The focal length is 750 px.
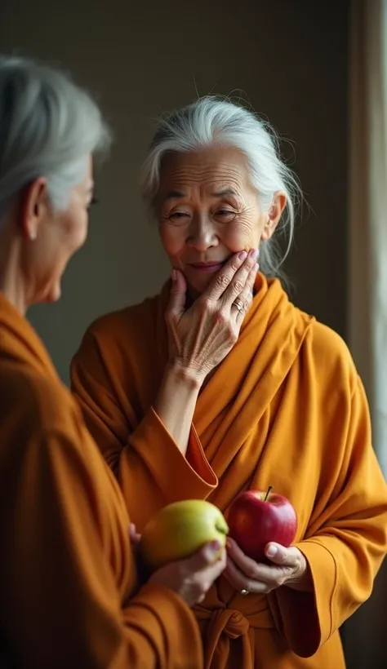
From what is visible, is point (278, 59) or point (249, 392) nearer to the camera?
point (249, 392)

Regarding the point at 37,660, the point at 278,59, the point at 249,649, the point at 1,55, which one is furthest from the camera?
the point at 278,59

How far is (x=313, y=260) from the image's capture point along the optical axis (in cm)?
217

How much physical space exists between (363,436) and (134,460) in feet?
1.42

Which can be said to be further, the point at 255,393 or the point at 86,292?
the point at 86,292

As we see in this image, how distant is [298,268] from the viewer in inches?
86.0

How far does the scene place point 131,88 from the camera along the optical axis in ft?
7.34

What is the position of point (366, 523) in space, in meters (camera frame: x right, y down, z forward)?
(0.31, 0.34, 1.33)

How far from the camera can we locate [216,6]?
2.20 meters

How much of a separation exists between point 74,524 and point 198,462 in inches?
18.8

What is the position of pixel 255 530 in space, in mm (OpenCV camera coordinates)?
(95, 299, 1138)

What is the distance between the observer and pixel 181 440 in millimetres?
1253

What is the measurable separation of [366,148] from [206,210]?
0.60 m

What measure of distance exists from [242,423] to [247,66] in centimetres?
128

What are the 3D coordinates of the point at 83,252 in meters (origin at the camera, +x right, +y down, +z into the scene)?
(-0.34, -0.25, 2.28)

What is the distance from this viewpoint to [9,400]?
0.82 m

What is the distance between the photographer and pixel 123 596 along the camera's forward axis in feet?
3.07

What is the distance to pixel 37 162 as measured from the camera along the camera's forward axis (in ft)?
2.84

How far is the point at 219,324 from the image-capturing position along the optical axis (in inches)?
52.1

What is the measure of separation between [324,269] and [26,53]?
1099mm

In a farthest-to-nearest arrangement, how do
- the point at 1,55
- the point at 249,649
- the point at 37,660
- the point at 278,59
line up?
the point at 278,59 > the point at 249,649 > the point at 1,55 > the point at 37,660

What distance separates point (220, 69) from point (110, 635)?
1777 millimetres

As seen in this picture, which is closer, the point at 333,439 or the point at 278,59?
the point at 333,439
